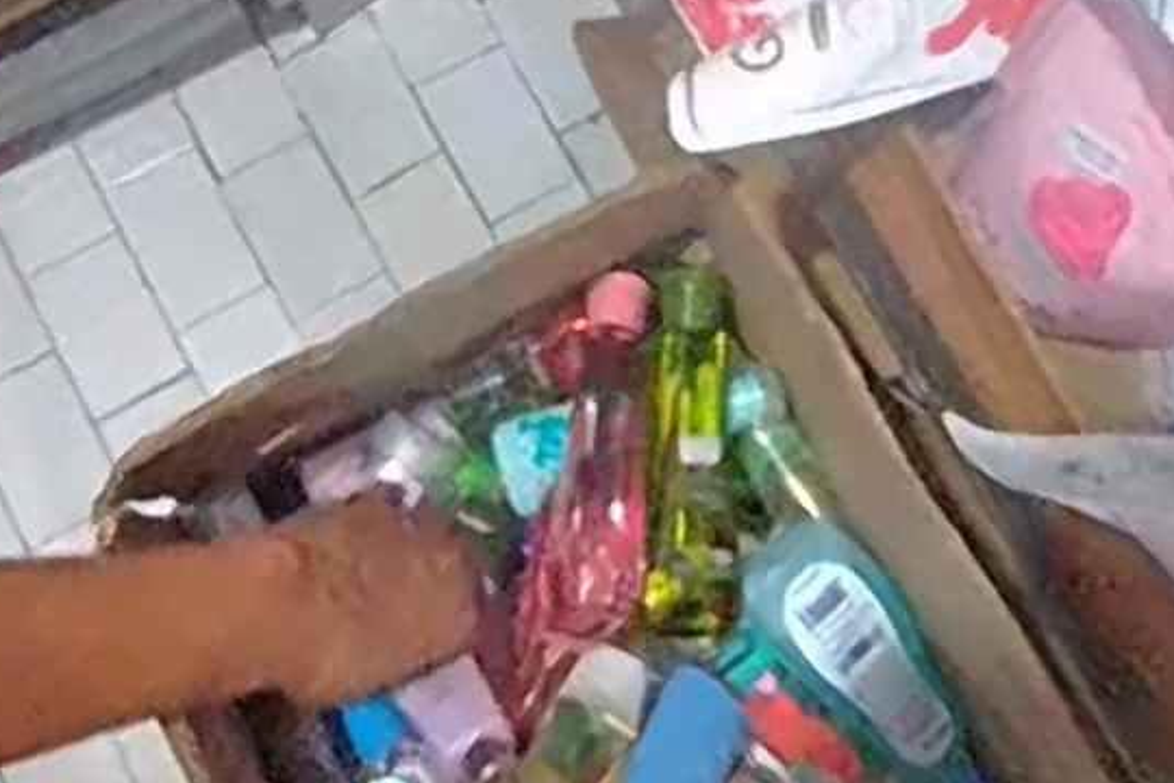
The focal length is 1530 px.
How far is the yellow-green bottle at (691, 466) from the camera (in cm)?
69.8
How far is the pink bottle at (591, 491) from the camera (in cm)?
68.6
